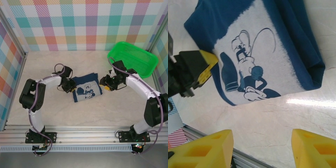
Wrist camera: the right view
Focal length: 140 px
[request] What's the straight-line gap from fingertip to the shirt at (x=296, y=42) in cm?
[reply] Roughly 13.1 cm.
